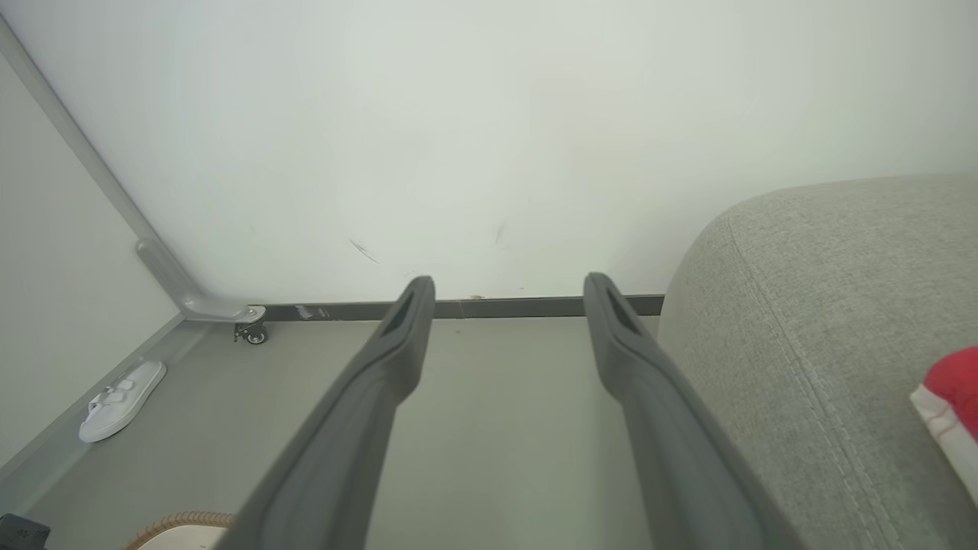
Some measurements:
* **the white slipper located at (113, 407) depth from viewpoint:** 66 centimeters.
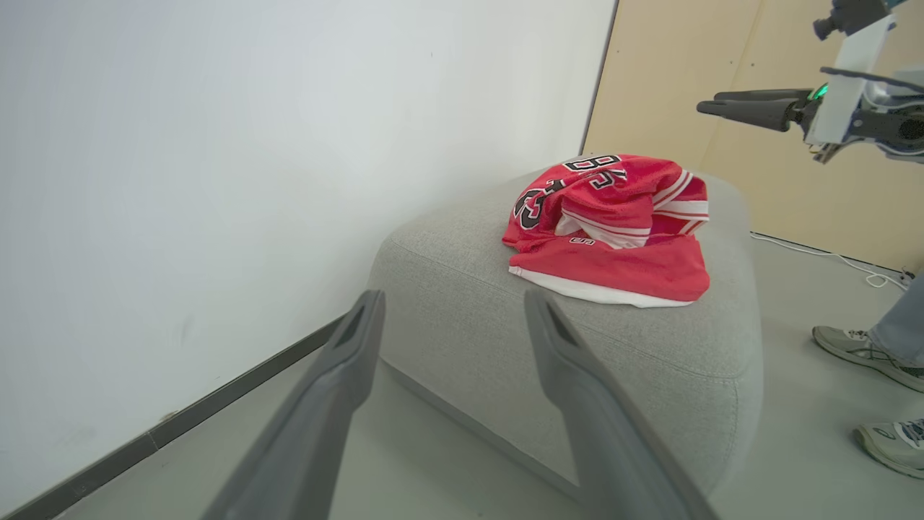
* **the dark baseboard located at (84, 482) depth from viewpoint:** 46 centimeters.
